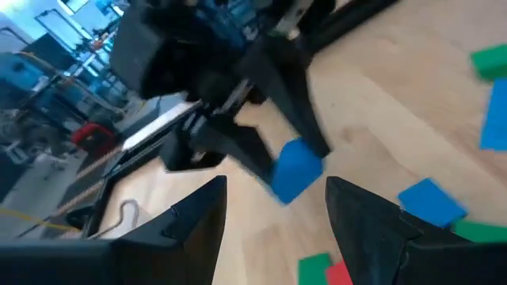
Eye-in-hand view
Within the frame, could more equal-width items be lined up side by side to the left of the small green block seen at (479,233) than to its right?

yes

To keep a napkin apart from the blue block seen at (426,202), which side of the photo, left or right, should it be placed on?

left

